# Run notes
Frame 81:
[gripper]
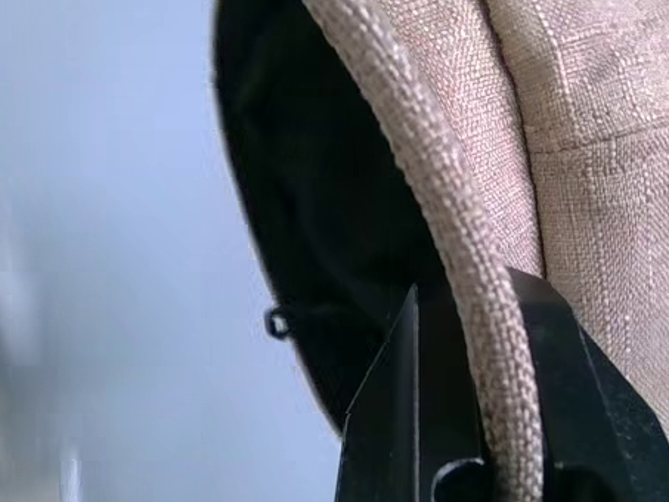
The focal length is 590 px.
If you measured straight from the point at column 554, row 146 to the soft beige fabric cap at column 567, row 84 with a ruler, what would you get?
0.4 in
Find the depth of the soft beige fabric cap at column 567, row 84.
3.5 in
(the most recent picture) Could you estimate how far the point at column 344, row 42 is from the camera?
2.6 in
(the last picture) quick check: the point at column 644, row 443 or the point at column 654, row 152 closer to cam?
the point at column 644, row 443
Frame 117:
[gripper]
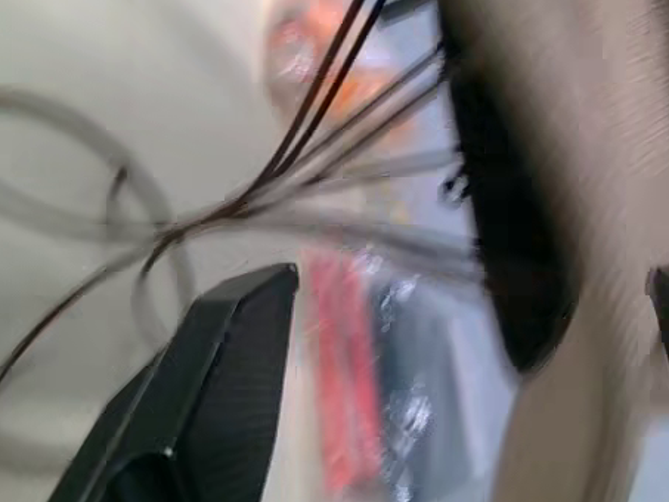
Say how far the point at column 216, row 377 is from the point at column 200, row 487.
0.5 in
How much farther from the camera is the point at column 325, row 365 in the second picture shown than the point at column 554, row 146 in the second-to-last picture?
12.8 in
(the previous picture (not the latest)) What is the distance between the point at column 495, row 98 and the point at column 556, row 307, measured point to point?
1.4 in
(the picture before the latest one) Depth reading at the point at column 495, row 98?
3.7 in
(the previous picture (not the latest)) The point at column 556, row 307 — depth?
3.0 in
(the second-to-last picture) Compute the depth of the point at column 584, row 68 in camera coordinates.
3.5 in
